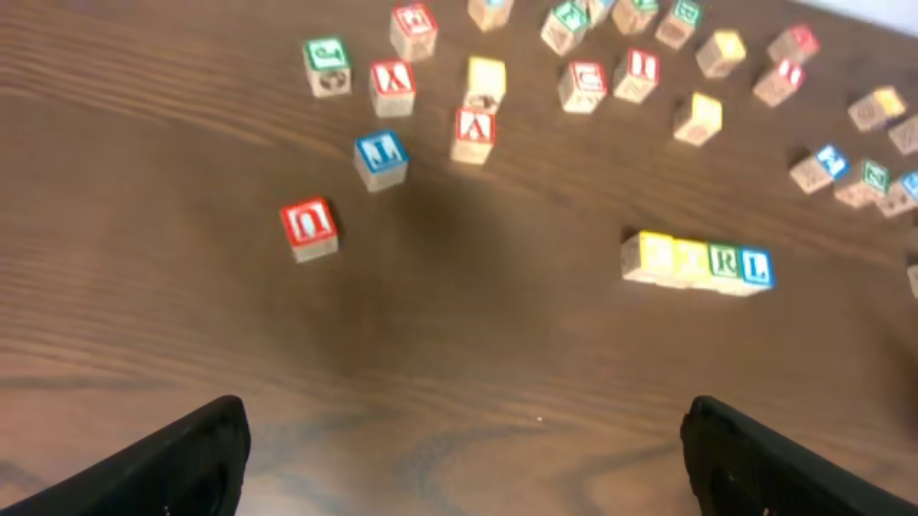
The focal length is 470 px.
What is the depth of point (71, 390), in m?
0.275
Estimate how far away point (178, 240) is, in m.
0.317
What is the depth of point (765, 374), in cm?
38.2
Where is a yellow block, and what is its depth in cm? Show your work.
Location: (485, 69)
Edge pixels: (468, 74), (505, 77)
Size in the image = √((505 - 468)² + (77 - 74)²) = 37 px
True size ≈ 3.1 cm
Distance = focal length × true size / size in the image = 470 × 3.1 / 37 = 39.4 cm
